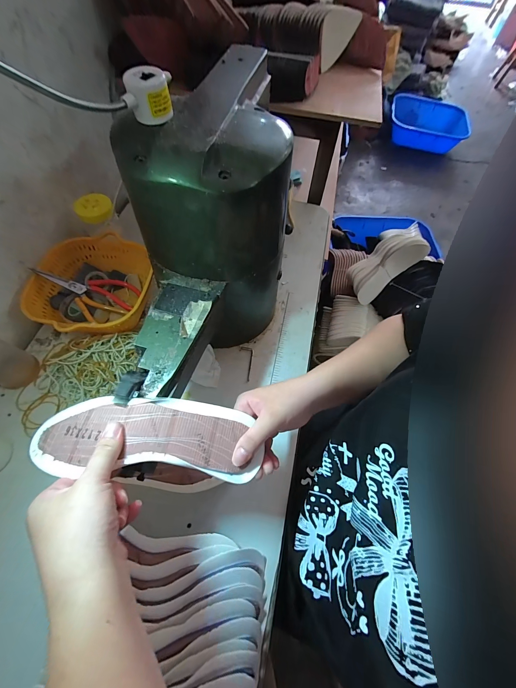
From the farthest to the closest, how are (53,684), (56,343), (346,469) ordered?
(56,343), (346,469), (53,684)

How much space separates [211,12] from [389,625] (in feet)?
2.800

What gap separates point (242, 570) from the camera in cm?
34.8

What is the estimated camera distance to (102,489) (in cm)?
21.0

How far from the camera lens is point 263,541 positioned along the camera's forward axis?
39.6 centimetres

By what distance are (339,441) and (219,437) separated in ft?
0.493

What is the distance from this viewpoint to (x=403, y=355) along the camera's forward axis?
357mm

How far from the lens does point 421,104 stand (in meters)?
1.958

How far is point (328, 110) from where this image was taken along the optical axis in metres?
0.576

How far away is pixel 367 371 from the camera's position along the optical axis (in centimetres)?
34.9

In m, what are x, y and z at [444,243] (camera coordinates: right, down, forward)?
(1.156, -0.620, 1.666)

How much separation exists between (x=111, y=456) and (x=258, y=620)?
0.294 metres

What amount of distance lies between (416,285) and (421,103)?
78.57 inches

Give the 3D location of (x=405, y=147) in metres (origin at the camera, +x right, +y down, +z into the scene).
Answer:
(1.075, -1.437, 1.966)

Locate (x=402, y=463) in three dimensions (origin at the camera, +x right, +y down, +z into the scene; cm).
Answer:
(12.0, 9.9, 22.3)

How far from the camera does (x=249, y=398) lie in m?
0.317

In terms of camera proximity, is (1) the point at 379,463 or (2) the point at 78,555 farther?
(1) the point at 379,463

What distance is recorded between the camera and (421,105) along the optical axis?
195.4 centimetres

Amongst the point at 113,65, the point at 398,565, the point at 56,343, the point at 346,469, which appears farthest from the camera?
the point at 113,65

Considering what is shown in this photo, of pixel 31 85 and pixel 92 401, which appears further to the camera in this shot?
pixel 92 401

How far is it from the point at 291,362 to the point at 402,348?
8.19 inches

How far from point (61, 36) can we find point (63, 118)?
0.118 metres

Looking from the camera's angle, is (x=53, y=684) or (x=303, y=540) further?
(x=303, y=540)
